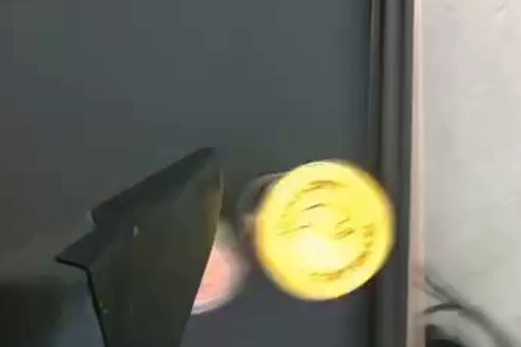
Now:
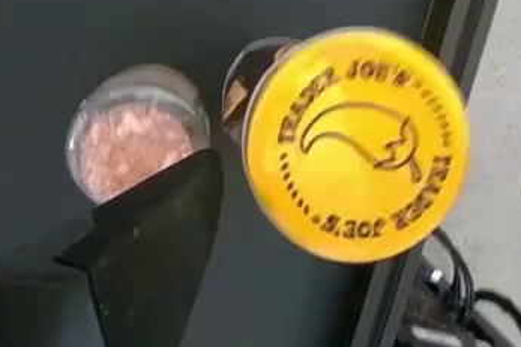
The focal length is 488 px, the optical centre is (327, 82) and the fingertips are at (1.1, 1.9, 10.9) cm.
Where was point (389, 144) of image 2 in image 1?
[339, 223]
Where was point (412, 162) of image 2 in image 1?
[354, 231]
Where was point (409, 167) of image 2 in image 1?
[353, 234]
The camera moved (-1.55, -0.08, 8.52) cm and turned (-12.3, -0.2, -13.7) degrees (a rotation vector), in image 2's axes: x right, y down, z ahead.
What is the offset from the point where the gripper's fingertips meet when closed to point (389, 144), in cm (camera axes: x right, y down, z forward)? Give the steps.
Match in image 1: (339, 223)
Lens distortion: small
Corrected for the turn = (339, 223) rotated by (12.3, 0.2, 13.7) degrees = (320, 115)
Disparity in x = 320 - 389 = -69 px
Pixels from centre = 320 - 327 = -7 px
Depth = (focal length * move right - pixels from centre * move ahead) / disparity = (488 * (-1.55) - (-7) * 8.52) / (-69) = (-756.4 - (-59.64)) / (-69) = -696.76 / (-69) = 10.1 cm
Right of the camera = (x - centre x) * depth / focal length = (389 - 327) * 10.1 / 488 = 1.3 cm
Down from the camera = (y - centre y) * depth / focal length = (144 - 82) * 10.1 / 488 = 1.3 cm
From the fingertips = (right, down, depth) - fingertips = (1.3, 1.3, 10.1) - (1.1, 1.9, 10.9) = (0.2, -0.6, -0.8) cm
Between the fingers? yes
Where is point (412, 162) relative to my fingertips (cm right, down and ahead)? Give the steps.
Match in image 1: (354, 231)
Lens distortion: small
Corrected for the turn = (354, 231) rotated by (12.3, 0.2, 13.7) degrees = (332, 125)
Disparity in x = 332 - 412 = -80 px
Pixels from centre = 332 - 327 = 5 px
Depth = (focal length * move right - pixels from centre * move ahead) / disparity = (488 * (-1.55) - 5 * 8.52) / (-80) = (-756.4 - 42.6) / (-80) = -799 / (-80) = 10.0 cm
Right of the camera = (x - centre x) * depth / focal length = (412 - 327) * 10.0 / 488 = 1.7 cm
Down from the camera = (y - centre y) * depth / focal length = (162 - 82) * 10.0 / 488 = 1.6 cm
From the fingertips = (right, down, depth) - fingertips = (1.7, 1.6, 10.0) - (1.1, 1.9, 10.9) = (0.6, -0.3, -0.9) cm
Between the fingers? yes
